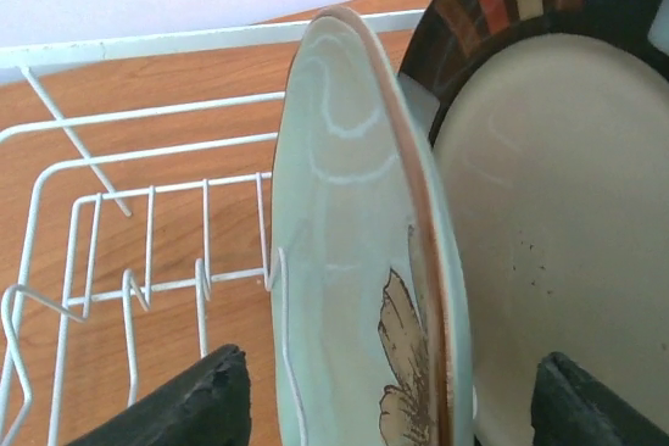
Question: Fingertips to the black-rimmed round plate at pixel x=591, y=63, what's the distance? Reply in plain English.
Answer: Straight-line range from the fingertips to the black-rimmed round plate: 10 centimeters.

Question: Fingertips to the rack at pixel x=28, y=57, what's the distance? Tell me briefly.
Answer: Straight-line range from the fingertips to the rack: 21 centimeters.

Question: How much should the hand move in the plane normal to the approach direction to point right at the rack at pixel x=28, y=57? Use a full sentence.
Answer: The in-plane displacement from the gripper axis to the rack at pixel x=28, y=57 amounts to 16 centimeters to the left and 4 centimeters up.

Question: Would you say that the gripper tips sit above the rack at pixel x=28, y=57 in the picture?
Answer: No.

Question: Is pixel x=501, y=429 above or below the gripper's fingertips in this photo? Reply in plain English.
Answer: In the photo, pixel x=501, y=429 is below the gripper's fingertips.

